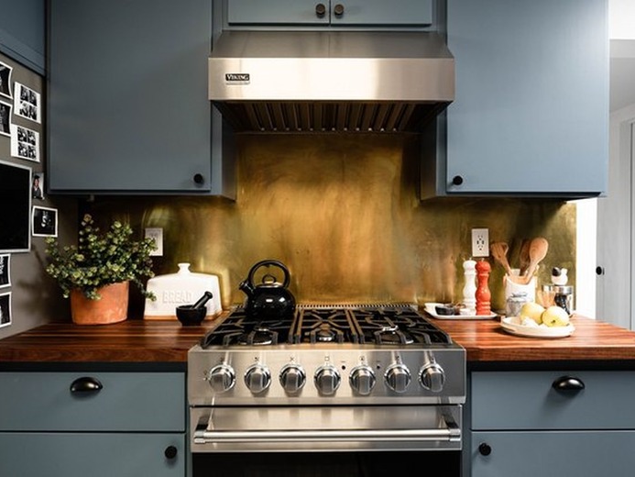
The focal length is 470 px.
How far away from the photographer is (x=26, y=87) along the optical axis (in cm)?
161

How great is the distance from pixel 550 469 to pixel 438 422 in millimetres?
374

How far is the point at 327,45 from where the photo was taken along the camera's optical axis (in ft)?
5.39

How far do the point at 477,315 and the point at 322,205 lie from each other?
2.54 feet

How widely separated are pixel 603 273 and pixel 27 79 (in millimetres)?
4710

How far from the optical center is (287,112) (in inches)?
69.9

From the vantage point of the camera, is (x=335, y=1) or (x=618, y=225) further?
(x=618, y=225)

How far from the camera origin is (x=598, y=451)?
139 centimetres

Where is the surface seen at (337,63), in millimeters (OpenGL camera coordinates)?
(64, 549, -1490)

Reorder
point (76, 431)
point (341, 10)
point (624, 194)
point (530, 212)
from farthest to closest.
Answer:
point (624, 194) > point (530, 212) > point (341, 10) > point (76, 431)

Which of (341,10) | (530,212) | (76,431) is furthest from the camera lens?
(530,212)

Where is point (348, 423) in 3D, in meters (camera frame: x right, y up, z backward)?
(0.09, -0.53, -1.36)

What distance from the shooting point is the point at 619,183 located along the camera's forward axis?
416cm

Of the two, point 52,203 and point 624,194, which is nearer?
point 52,203

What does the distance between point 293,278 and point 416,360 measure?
812mm

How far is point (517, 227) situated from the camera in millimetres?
2039

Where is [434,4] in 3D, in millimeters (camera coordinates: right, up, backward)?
(427, 852, -1720)

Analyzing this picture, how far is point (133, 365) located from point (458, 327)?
3.52ft

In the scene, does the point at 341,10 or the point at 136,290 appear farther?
the point at 136,290

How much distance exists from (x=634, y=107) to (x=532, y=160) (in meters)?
3.13

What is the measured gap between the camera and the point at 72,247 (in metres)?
1.76

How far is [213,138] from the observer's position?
1.71 meters

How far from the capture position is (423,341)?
1.41 m
